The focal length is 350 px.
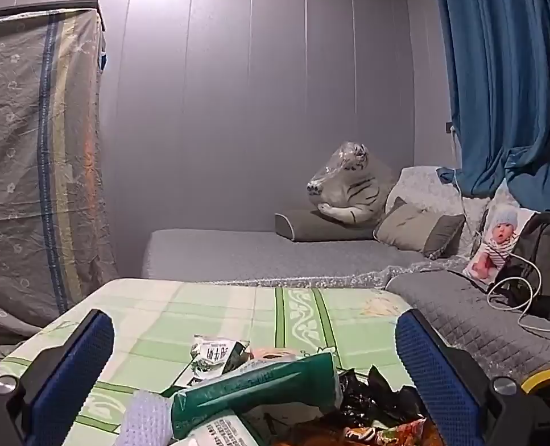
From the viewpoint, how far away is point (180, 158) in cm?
198.7

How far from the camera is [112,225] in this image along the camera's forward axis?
75.50 inches

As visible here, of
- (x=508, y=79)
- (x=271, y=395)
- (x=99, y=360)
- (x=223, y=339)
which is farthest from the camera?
(x=508, y=79)

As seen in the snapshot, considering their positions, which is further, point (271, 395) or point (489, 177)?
point (489, 177)

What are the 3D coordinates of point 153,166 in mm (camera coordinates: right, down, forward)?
(-710, -328, 1941)

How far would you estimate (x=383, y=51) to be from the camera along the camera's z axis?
2.358 m

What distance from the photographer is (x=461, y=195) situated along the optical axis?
5.755ft

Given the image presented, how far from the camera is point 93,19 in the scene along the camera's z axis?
123.6cm

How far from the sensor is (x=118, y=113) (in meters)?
1.812

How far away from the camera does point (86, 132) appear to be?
1.356 metres

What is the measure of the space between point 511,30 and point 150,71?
216.4 cm

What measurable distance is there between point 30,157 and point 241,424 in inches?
58.64

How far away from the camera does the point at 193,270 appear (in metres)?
1.312

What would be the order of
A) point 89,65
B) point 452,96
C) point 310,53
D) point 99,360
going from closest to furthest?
point 99,360, point 89,65, point 452,96, point 310,53

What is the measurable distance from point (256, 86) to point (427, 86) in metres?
1.333

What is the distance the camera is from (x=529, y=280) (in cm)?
99.3

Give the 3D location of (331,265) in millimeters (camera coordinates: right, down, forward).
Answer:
(249, 186, 1529)

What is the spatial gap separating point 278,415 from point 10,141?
155.4cm

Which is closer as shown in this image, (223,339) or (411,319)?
(411,319)

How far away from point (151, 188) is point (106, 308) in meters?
1.448

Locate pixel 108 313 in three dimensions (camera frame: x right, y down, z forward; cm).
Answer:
(-31.6, 17.8, 60.3)

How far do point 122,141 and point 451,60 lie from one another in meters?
2.147
